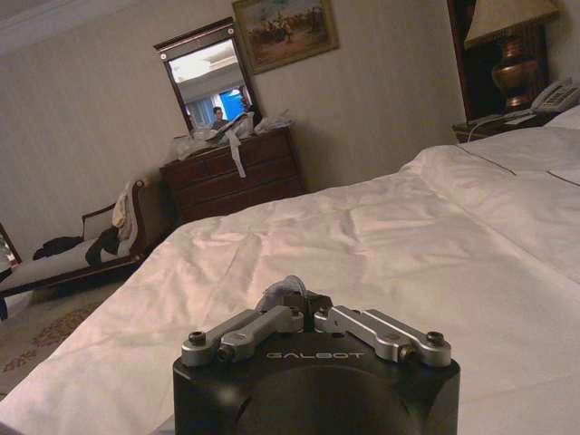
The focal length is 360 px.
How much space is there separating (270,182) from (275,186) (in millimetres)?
56

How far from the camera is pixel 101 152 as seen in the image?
3.593m

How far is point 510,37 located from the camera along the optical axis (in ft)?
6.287

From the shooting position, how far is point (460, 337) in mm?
481

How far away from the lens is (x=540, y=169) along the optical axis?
0.885m

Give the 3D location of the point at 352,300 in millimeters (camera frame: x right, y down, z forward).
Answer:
(123, 147, 650)

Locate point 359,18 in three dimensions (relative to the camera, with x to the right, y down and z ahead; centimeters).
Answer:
(65.0, -178.3, 311.2)

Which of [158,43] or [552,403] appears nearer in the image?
[552,403]

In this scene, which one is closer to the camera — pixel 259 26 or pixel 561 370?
pixel 561 370

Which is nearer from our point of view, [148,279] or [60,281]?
[148,279]

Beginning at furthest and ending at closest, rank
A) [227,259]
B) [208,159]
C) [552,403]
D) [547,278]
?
[208,159] → [227,259] → [547,278] → [552,403]

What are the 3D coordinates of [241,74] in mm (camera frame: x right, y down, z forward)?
(-407, -1340, 3258)

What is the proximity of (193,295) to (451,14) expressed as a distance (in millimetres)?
3270

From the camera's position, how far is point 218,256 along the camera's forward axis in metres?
1.138

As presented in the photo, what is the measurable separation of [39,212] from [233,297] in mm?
3955

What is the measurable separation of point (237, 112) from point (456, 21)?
6.681ft

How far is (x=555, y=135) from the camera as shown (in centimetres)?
109.1

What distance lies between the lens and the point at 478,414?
37.5 cm

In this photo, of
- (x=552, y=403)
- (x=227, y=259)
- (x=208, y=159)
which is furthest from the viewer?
(x=208, y=159)

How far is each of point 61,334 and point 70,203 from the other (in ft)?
5.604

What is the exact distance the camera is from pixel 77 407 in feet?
1.941

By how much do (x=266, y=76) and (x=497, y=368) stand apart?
3.277 meters

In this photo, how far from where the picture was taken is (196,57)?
3224 millimetres
